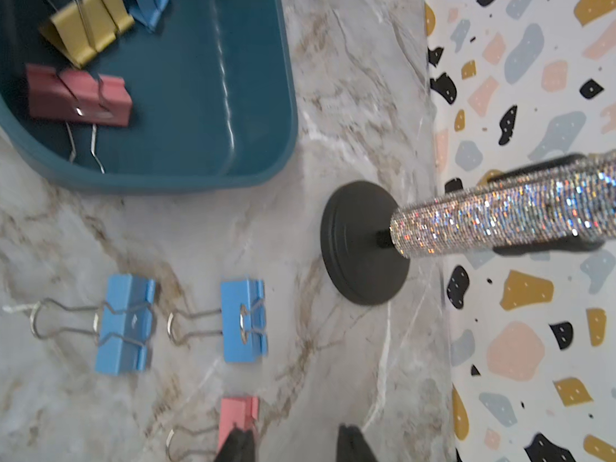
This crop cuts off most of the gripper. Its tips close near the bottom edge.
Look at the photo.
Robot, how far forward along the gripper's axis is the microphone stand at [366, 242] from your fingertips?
Around 240 mm

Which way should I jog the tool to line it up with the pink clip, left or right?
Left

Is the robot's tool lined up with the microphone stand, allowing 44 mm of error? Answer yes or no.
No

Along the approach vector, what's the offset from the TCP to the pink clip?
Around 106 mm

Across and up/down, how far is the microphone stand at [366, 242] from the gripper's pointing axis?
61 mm to the right; 72 mm down

